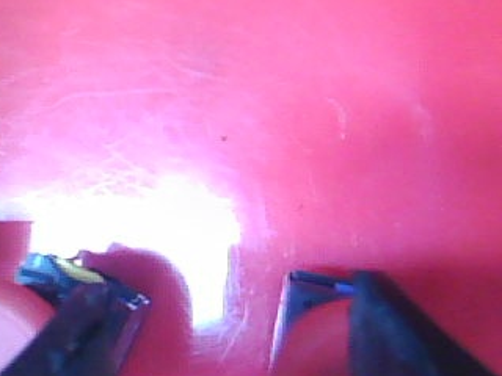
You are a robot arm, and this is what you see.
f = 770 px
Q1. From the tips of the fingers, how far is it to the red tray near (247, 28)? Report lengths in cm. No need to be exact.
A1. 13 cm

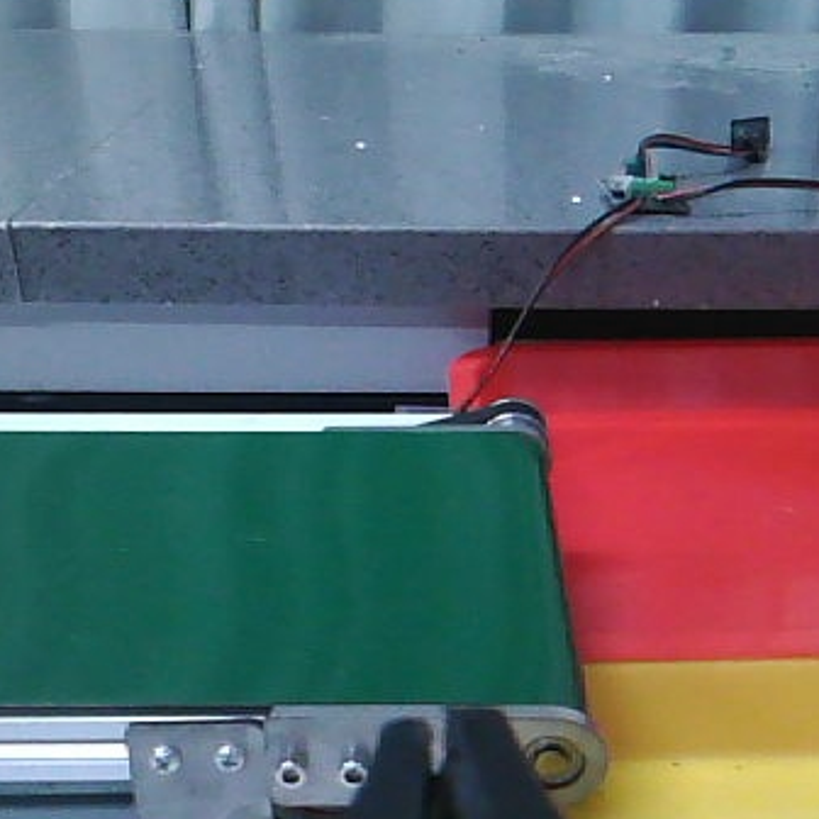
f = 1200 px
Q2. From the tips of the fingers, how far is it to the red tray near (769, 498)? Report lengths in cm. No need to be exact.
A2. 42 cm

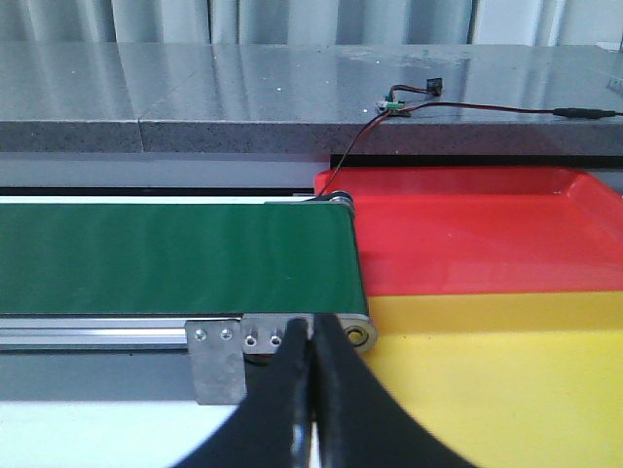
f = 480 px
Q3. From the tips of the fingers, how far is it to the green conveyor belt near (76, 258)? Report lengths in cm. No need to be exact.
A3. 28 cm

